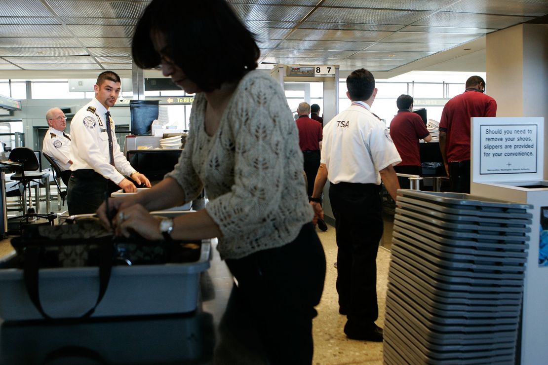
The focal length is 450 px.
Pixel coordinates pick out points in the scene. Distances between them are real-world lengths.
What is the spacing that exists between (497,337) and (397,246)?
1.51ft

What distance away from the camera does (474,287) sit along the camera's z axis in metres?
1.46

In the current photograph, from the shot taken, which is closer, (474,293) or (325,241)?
(474,293)

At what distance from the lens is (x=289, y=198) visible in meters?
0.88

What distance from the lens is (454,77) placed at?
15.3m

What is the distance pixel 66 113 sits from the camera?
1256cm

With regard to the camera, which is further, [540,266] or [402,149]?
[402,149]

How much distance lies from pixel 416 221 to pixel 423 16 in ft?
16.3

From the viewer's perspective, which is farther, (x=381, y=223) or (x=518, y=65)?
(x=518, y=65)

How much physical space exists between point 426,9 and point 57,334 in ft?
18.8

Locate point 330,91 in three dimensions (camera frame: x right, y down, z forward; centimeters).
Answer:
(85, -137, 674)

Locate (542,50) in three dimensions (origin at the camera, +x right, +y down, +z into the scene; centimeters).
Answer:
(372, -183, 623)

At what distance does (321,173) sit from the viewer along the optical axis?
2863mm

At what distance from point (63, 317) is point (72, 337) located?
0.06 m

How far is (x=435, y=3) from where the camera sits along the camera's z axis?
527cm

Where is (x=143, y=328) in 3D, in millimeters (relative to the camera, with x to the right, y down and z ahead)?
(-237, 266, 820)

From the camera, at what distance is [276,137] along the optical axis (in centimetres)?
80

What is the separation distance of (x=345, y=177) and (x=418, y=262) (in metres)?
0.95

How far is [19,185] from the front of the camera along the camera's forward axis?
6.24 meters

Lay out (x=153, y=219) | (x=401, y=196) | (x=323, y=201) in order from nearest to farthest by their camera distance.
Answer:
(x=153, y=219) → (x=401, y=196) → (x=323, y=201)

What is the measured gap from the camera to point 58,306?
81 centimetres

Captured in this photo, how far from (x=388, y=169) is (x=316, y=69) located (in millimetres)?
4337

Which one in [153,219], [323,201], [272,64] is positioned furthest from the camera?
[272,64]
